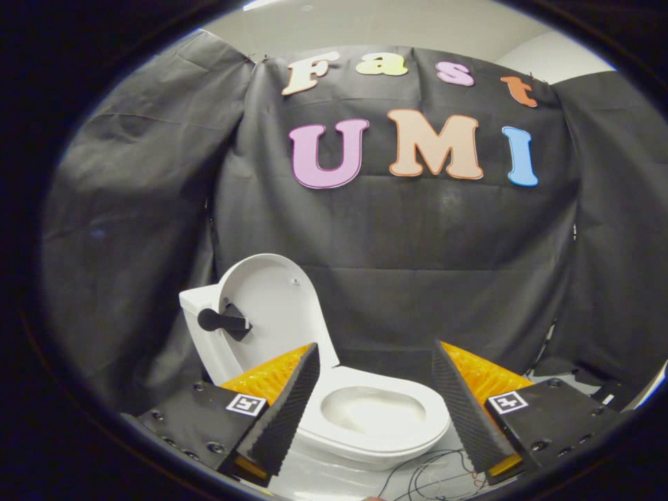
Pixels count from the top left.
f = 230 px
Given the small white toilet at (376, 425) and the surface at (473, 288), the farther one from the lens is the surface at (473, 288).
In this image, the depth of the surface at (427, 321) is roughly 81.1 cm.
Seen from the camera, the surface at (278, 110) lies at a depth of 84.1 cm.
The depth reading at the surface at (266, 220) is 89.8 cm.
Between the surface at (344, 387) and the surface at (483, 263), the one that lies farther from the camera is the surface at (483, 263).
